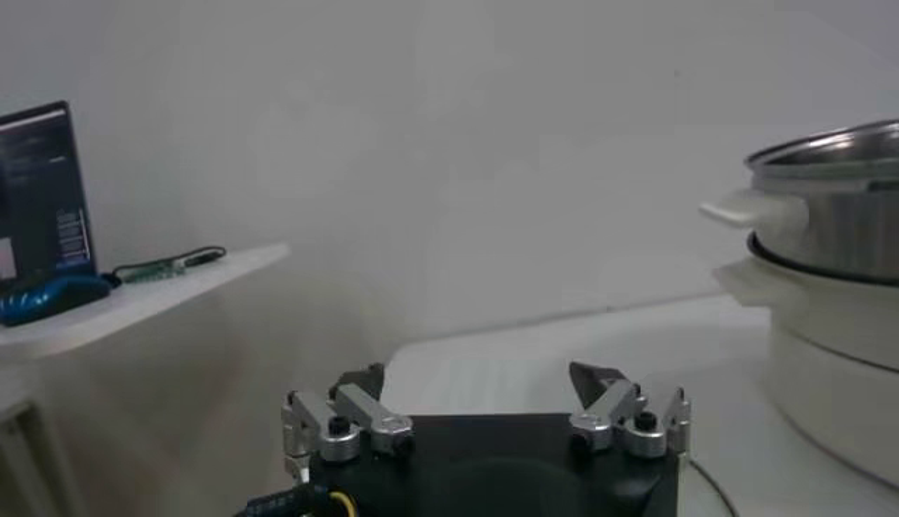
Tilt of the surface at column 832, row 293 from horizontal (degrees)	78
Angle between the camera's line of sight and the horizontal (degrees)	12
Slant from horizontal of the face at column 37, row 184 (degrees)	77
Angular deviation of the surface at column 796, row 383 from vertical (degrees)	2
